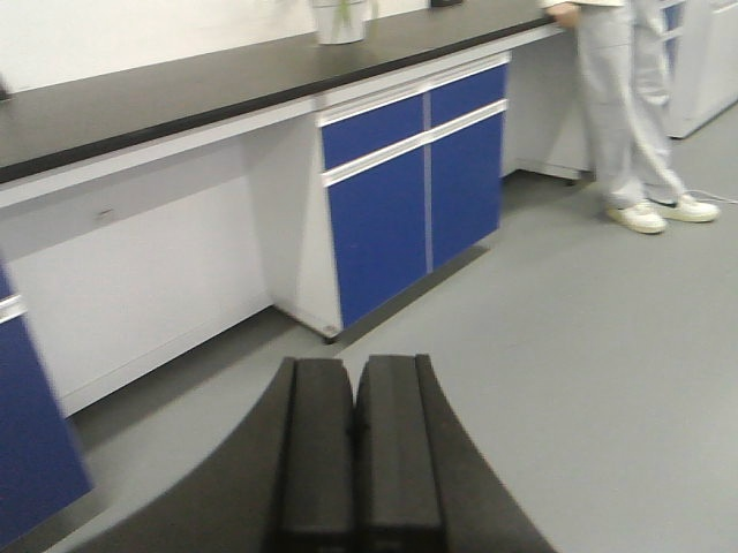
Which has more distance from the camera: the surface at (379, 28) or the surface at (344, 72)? the surface at (379, 28)
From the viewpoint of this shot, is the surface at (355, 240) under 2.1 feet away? no
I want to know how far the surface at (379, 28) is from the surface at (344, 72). roughly 2.4 feet
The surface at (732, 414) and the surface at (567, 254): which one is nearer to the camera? the surface at (732, 414)
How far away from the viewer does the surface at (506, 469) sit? roughly 3.9 feet
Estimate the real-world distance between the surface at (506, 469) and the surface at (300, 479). roughly 4.1 feet
